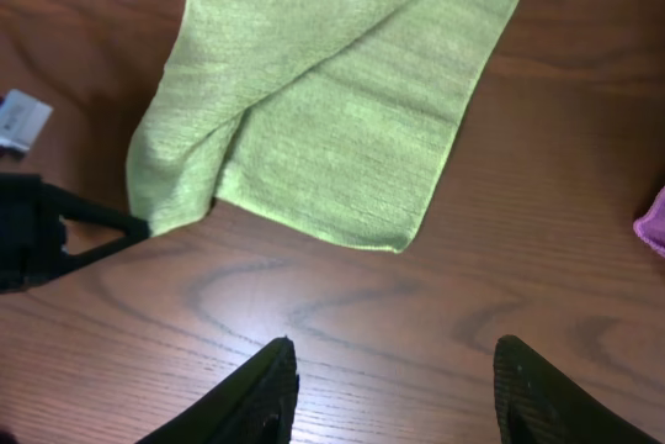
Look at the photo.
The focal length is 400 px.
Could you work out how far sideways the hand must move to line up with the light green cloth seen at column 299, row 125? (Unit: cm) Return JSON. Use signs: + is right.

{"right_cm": -7.8}

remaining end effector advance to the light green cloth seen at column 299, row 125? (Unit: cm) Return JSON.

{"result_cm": 26.8}

